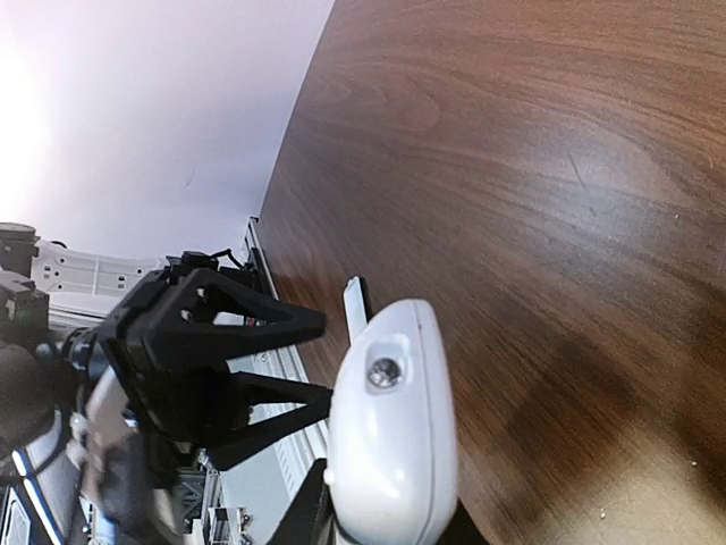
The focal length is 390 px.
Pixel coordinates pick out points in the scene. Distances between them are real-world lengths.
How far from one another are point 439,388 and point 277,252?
19.42 inches

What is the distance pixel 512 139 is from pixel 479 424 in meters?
0.149

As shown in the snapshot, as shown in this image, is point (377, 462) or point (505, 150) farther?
point (505, 150)

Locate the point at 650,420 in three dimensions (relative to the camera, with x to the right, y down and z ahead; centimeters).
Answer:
(10.2, 5.4, 10.5)

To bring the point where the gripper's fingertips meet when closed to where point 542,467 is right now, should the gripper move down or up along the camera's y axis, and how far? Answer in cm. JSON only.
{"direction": "down", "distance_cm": 3.1}

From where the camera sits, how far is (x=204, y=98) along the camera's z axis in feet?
1.925

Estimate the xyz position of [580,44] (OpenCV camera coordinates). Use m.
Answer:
(0.106, -0.113, 0.150)

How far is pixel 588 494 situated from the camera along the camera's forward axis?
0.118 m

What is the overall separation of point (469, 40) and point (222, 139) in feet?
1.737

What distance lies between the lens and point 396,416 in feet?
0.208

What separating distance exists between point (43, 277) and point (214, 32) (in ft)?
1.556

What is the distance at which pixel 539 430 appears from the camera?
14.7 centimetres

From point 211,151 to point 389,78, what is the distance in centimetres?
44.4

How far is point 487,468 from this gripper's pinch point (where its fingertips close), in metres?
0.104

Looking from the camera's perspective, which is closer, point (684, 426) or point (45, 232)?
point (684, 426)

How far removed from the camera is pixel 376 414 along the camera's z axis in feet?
0.212

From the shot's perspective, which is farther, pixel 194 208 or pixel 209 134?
pixel 194 208

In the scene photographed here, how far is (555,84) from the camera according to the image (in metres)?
0.164

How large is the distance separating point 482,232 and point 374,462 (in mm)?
161

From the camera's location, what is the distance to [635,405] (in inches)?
4.41

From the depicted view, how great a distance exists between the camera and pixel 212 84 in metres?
0.580

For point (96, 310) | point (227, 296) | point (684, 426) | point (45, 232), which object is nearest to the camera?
point (684, 426)

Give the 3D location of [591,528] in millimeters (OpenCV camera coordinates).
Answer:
(89, 103, 112)

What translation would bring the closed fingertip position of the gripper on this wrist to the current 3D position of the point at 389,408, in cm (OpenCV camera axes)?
(0.2, -3.0, -2.8)

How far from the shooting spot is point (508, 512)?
149 mm

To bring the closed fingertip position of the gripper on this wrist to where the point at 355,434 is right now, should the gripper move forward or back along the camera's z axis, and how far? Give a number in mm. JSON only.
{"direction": "back", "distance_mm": 27}

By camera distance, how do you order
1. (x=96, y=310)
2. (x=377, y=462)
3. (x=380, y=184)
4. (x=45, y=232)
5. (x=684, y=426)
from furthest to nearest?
(x=96, y=310) > (x=45, y=232) > (x=380, y=184) > (x=684, y=426) > (x=377, y=462)
